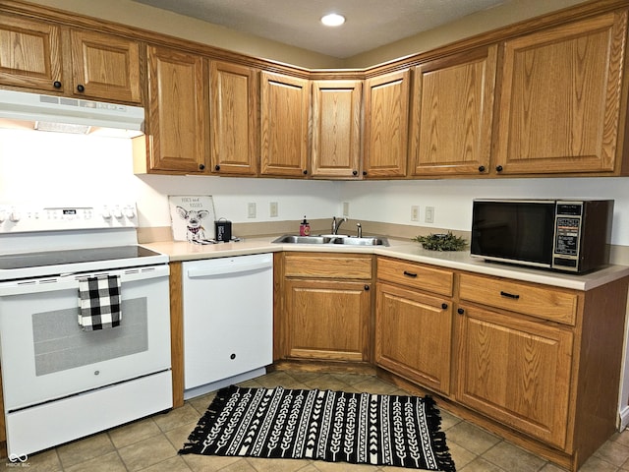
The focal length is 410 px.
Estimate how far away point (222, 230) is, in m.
2.92
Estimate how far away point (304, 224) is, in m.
3.37
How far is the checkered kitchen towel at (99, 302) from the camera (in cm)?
201.6
